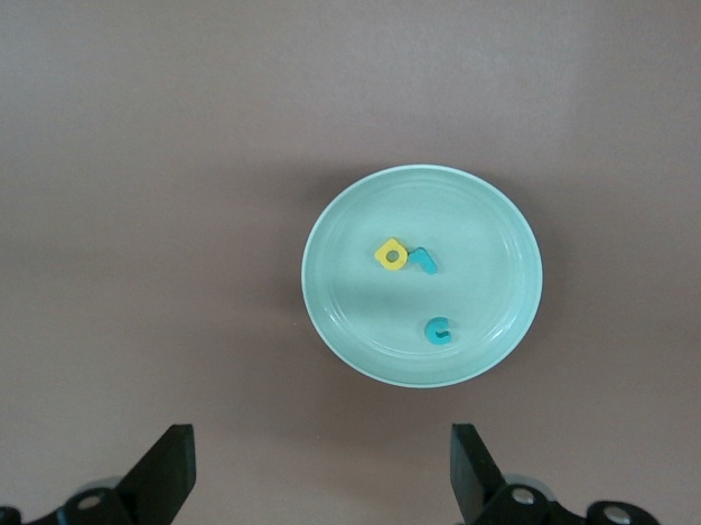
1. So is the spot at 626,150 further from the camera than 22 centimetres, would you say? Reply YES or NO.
YES.
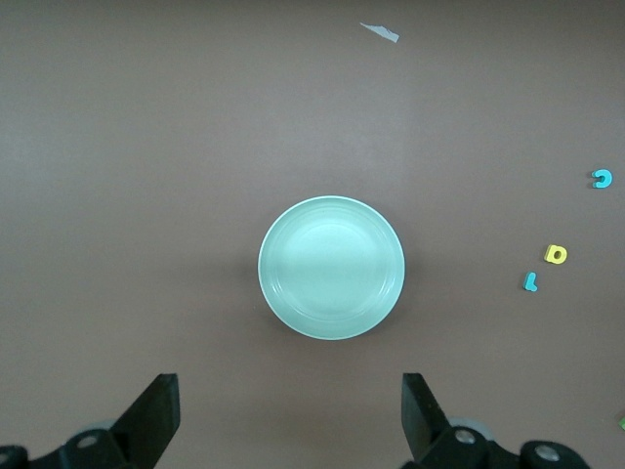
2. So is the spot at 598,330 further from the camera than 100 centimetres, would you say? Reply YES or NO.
NO.
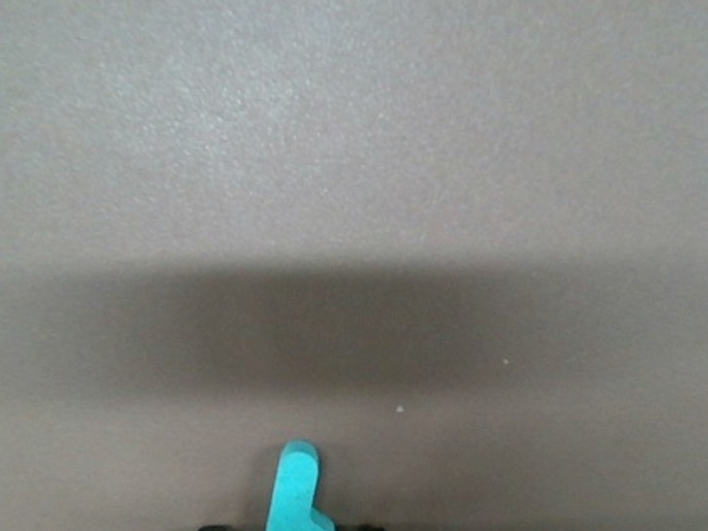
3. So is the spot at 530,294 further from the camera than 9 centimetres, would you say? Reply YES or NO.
YES.
